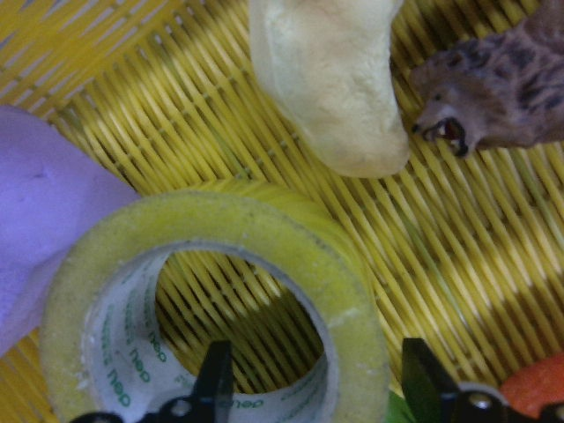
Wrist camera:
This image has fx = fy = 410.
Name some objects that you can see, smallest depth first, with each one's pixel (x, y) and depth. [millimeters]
- brown hyena figurine: [506, 89], 116 mm
- pale yellow foam object: [325, 63], 121 mm
- purple foam object: [51, 193], 136 mm
- yellow tape roll: [103, 348], 138 mm
- orange object: [539, 384], 139 mm
- yellow woven basket: [465, 257], 156 mm

